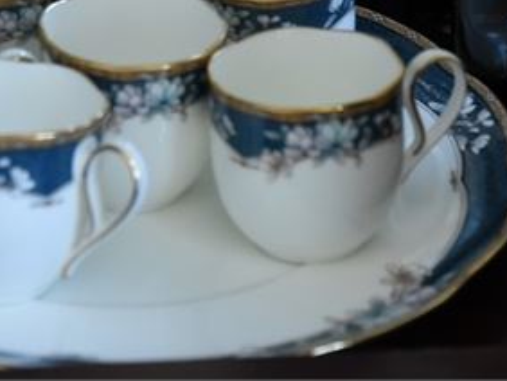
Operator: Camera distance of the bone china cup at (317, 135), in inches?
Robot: The distance from the camera to the bone china cup at (317, 135) is 33.6 inches.
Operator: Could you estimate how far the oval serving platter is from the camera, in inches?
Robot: Seen from the camera, the oval serving platter lies at a depth of 34.7 inches.
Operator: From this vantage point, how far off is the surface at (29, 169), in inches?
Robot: The surface at (29, 169) has a depth from the camera of 32.6 inches.
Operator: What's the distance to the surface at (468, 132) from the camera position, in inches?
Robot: Looking through the camera, the surface at (468, 132) is about 37.2 inches away.
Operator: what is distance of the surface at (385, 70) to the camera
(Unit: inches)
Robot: The depth at the surface at (385, 70) is 35.2 inches.
